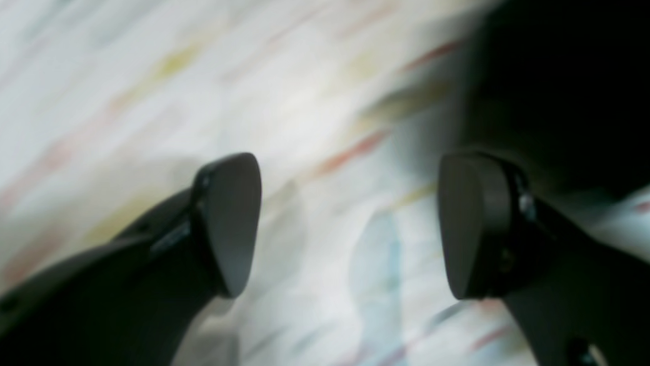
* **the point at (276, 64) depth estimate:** 15.5 centimeters
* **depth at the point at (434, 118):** 16.5 centimeters
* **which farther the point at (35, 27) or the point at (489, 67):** The point at (489, 67)
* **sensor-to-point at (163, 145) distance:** 14.5 centimeters
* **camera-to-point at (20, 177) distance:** 13.6 centimeters
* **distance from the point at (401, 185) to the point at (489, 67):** 7.8 centimeters
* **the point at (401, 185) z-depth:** 16.0 centimeters
